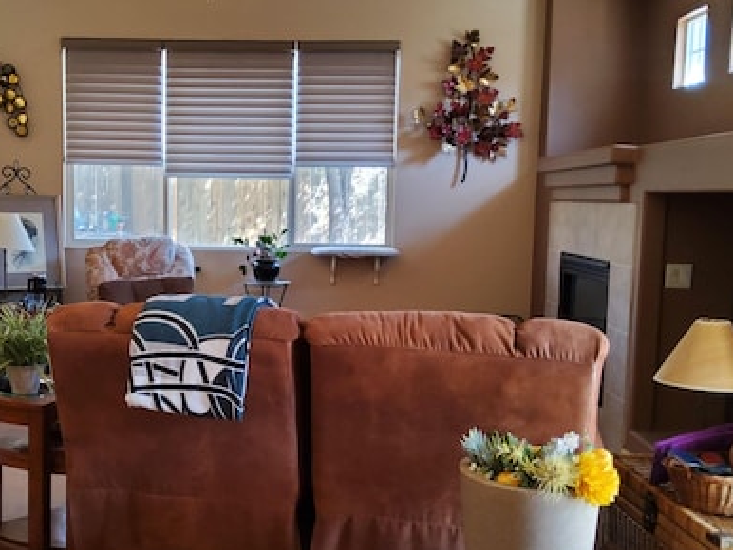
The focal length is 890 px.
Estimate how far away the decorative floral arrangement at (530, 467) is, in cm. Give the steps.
Edge pixels: (460, 442), (620, 480)
Actual span ≈ 37.5 cm
Span in pixels = √((620 - 460)² + (480 - 442)²) = 164 px
Depth = focal length × actual span / span in pixels = 890 × 37.5 / 164 = 203.5 cm
